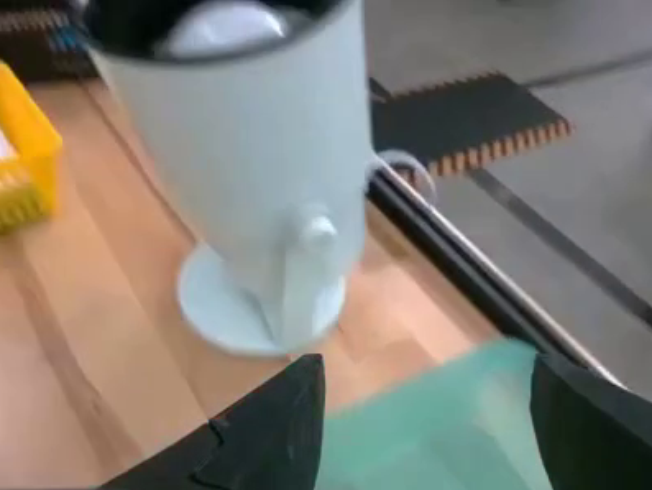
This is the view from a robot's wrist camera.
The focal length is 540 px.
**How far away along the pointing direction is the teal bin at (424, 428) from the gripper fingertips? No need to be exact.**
Around 16 centimeters.

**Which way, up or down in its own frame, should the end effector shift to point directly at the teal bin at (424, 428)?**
Down.

